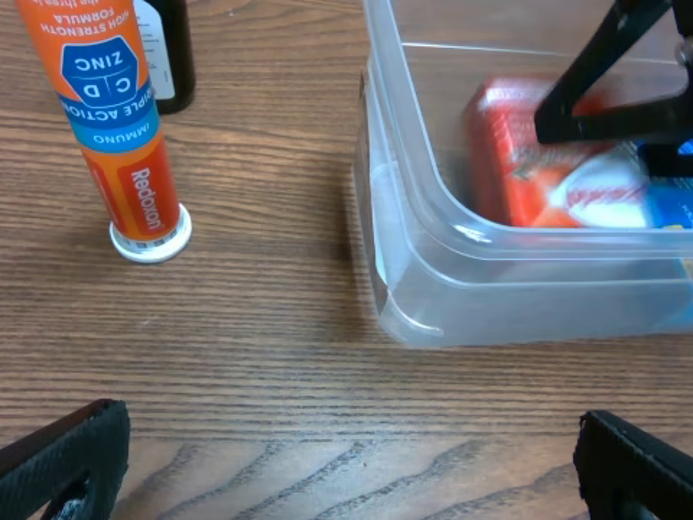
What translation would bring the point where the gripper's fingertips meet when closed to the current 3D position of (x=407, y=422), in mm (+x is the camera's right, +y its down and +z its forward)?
(25, 31, 92)

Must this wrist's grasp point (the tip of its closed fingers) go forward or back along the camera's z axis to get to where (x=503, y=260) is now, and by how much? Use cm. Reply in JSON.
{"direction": "forward", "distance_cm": 4.0}

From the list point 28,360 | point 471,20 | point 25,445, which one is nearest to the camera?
point 25,445

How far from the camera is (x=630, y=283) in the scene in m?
0.162

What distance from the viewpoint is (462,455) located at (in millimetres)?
184

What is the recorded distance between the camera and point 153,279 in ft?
0.664

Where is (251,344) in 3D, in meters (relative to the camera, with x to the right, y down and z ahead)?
(-0.039, 0.035, 0.194)

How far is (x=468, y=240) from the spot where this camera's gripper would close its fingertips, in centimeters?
6.1

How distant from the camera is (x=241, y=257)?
0.215 m

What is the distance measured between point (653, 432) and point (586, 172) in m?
0.118

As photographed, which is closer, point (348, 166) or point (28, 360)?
point (28, 360)

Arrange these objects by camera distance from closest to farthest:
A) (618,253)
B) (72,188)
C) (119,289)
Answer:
(618,253), (119,289), (72,188)

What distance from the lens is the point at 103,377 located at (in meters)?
0.179

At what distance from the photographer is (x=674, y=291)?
0.172 metres

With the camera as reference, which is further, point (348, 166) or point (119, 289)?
point (348, 166)

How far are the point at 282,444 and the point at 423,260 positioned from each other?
91 mm

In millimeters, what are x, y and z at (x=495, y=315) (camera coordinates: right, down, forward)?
(57, 21, 178)

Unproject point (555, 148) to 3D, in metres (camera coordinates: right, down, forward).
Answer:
(0.095, -0.051, 0.212)

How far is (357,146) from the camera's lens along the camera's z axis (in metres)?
0.248

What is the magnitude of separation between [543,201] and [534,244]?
8.0 cm

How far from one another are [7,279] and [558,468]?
237 millimetres

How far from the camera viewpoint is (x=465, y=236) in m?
0.127

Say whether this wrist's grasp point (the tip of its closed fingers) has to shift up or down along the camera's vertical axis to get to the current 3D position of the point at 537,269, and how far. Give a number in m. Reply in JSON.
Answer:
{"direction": "up", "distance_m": 0.031}

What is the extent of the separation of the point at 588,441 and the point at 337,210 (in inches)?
6.55

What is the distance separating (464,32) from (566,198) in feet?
0.630

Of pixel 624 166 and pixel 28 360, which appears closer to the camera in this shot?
pixel 28 360

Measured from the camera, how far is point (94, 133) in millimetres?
145
